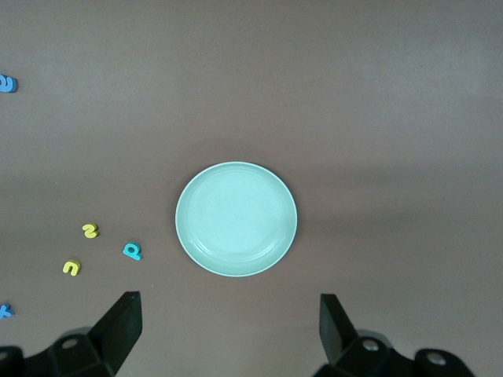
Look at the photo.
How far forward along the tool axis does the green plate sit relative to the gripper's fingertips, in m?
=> 0.353 m
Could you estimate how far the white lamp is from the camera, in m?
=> I don't see the white lamp anywhere in the frame.
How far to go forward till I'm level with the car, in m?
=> I don't see the car anywhere in the frame.
